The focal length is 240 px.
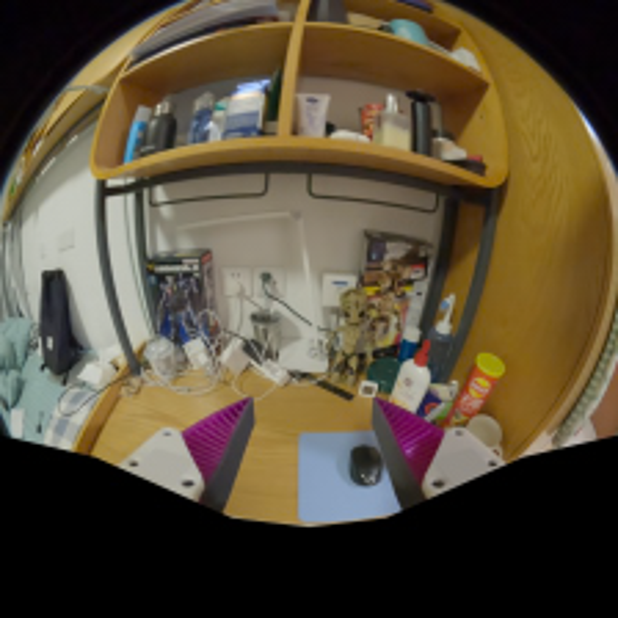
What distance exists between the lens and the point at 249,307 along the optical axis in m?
0.709

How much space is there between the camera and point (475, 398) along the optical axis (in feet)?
1.211

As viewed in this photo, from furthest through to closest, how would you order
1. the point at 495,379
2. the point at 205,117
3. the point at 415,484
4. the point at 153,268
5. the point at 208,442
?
the point at 153,268
the point at 495,379
the point at 205,117
the point at 208,442
the point at 415,484

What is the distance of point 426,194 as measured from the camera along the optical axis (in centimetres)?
56.4

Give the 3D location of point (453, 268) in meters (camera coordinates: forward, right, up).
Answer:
(0.583, 0.403, 0.110)

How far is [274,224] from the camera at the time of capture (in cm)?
60.7

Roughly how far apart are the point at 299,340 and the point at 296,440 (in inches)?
13.63

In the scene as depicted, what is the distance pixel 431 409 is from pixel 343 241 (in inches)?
19.32

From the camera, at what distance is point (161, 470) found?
0.203 ft

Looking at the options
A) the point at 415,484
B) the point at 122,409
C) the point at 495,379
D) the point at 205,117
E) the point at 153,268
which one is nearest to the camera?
the point at 415,484

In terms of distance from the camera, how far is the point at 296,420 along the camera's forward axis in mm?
502

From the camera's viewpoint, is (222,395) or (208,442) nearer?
(208,442)

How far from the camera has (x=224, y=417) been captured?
121mm

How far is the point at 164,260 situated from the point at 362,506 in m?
0.727

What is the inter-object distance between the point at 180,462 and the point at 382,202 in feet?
1.750

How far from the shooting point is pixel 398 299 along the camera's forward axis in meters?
0.628

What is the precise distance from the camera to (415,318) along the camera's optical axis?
0.657 metres

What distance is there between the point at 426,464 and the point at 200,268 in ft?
2.044

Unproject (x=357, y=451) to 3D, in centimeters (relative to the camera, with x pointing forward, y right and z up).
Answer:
(39.7, 9.1, -27.3)

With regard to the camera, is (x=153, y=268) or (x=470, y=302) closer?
(x=470, y=302)

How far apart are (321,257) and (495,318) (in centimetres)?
47.3

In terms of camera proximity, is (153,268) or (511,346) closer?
(511,346)

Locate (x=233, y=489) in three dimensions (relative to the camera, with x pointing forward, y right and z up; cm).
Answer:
(33.0, -14.0, -33.3)
